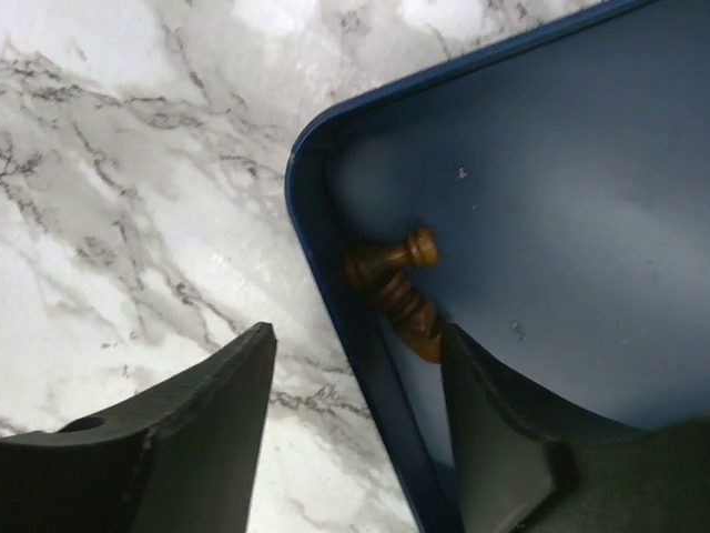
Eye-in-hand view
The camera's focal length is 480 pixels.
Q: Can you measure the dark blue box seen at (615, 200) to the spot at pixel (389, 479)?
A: 14.3 centimeters
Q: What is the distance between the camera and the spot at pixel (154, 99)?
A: 17.5 centimeters
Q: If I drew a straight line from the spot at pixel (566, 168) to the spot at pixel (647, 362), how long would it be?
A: 8.1 centimeters
